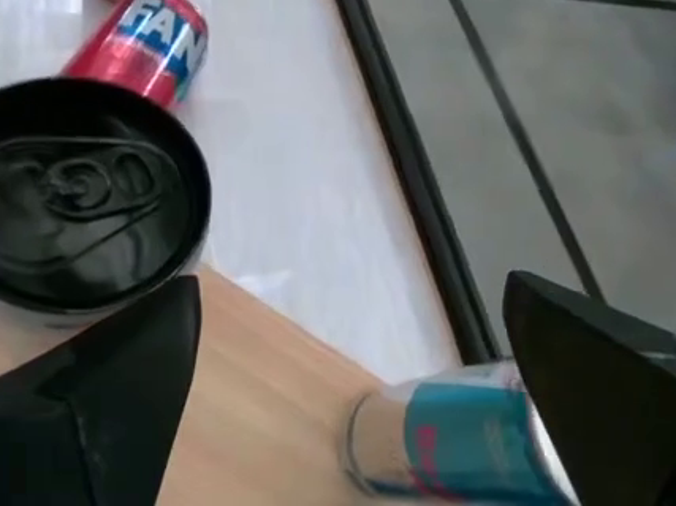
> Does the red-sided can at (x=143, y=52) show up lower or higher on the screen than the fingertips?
Higher.
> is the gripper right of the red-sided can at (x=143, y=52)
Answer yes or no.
Yes.
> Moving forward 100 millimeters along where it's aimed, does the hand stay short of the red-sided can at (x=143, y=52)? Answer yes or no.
Yes.
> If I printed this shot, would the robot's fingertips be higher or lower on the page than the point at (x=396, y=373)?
Higher.
